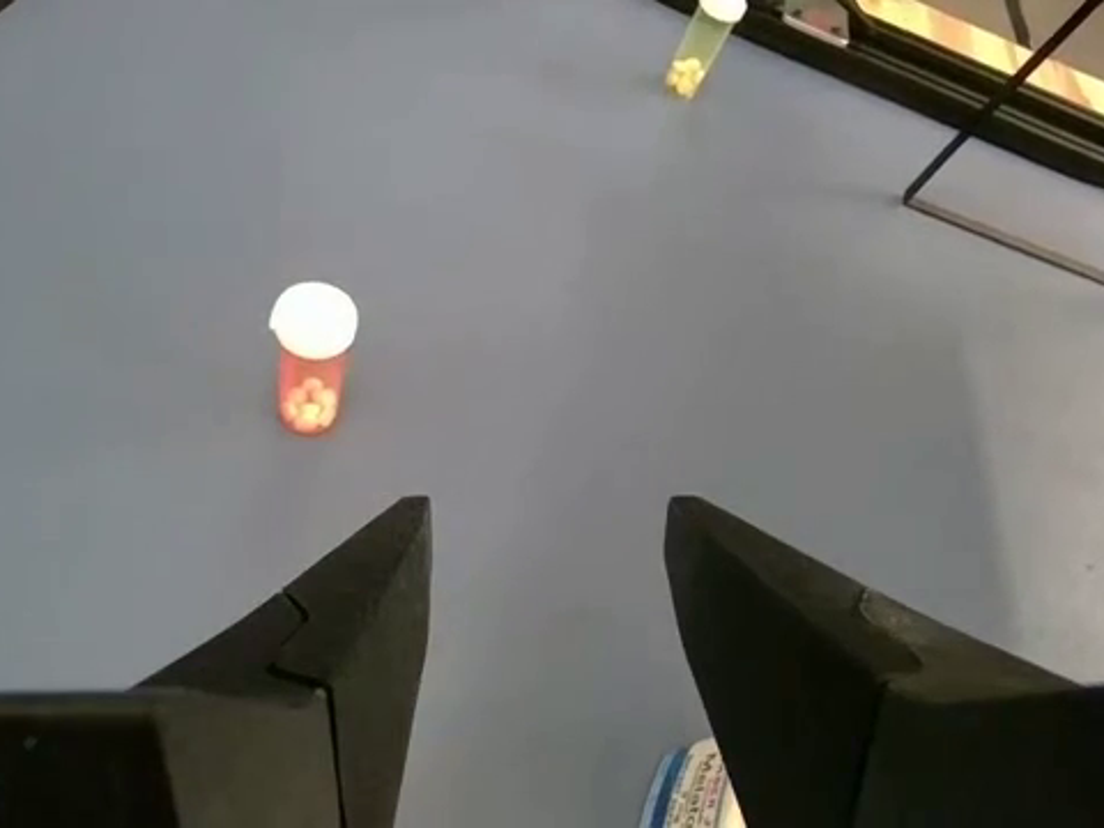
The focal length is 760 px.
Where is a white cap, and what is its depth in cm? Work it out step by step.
Position in the image: (313, 311)
Edges: (273, 314), (354, 327)
Size in pixels = √((354 − 273)² + (327 − 314)²) = 82 px
Actual size ≈ 2.6 cm
Depth = focal length × actual size ÷ size in pixels = 760 × 2.6 ÷ 82 = 24.1 cm
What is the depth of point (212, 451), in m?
0.276
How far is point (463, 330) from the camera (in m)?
0.335
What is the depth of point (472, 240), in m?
0.366
